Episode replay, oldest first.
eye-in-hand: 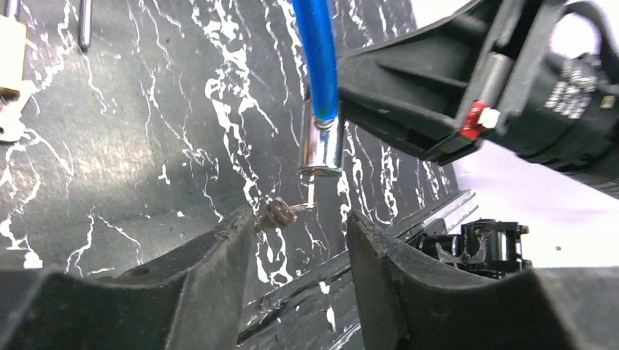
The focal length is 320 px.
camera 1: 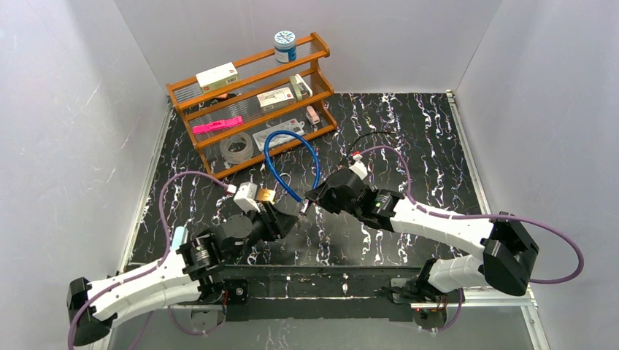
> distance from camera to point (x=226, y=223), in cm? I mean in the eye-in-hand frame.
The camera is 12.1 centimeters from point (x=226, y=223).
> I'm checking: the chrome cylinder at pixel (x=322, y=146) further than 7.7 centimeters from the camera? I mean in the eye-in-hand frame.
Yep
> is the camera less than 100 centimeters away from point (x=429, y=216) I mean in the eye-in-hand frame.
Yep
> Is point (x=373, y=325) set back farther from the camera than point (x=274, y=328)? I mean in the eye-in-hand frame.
Nope
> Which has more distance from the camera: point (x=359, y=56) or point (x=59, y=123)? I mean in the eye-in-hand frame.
Point (x=59, y=123).
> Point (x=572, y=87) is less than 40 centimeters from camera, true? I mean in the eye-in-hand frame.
Yep
